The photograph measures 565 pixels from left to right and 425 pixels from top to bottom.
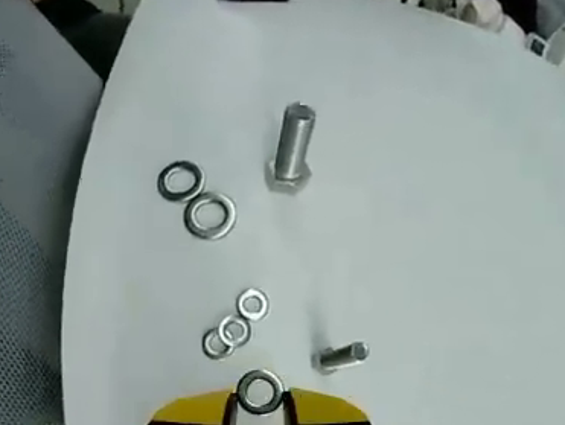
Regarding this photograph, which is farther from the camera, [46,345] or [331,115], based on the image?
[331,115]

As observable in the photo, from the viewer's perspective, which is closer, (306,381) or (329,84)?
(306,381)

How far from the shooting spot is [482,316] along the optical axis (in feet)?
0.693

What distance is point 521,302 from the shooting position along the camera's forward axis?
0.730ft

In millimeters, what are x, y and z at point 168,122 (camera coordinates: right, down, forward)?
(-97, -81, 263)

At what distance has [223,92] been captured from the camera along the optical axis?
0.951 ft

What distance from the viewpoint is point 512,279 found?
232mm

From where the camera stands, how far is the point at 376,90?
0.323 meters

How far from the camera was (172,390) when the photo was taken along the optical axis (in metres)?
0.161

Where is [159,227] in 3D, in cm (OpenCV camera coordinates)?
(-8.5, 0.9, 21.3)

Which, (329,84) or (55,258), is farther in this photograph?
(329,84)

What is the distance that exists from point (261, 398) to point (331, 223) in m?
0.139

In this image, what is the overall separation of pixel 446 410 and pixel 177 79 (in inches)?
14.51

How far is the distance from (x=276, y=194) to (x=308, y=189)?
0.082ft

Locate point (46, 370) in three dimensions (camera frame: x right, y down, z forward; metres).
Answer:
(-0.166, 0.109, 0.163)

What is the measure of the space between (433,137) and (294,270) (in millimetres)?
207

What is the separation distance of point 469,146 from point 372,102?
0.385 feet

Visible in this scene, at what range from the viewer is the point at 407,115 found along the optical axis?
0.310m

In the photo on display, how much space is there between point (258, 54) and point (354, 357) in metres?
0.318

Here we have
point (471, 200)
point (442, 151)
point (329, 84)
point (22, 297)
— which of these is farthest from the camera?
point (329, 84)

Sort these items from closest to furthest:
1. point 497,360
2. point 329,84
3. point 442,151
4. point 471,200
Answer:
1. point 497,360
2. point 471,200
3. point 442,151
4. point 329,84

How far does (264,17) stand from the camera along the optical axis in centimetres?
38.2

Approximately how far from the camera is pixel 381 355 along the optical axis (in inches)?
7.42
